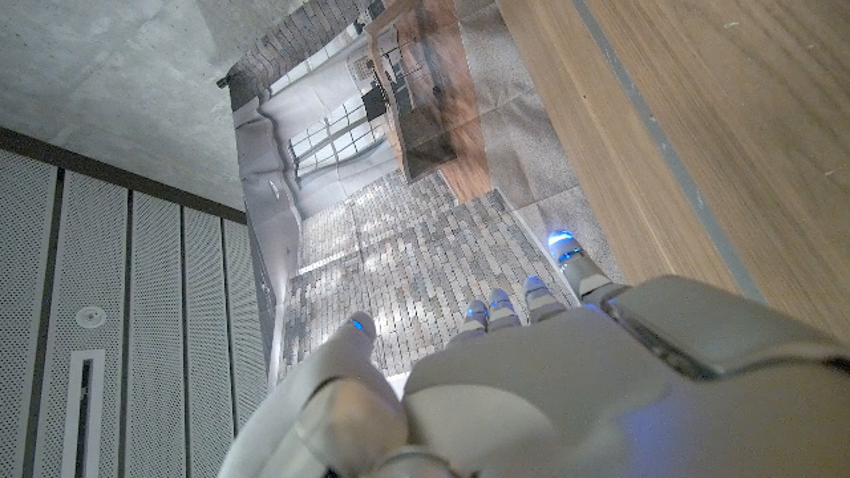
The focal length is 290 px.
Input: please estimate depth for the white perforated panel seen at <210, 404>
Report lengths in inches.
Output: 48.5 inches.
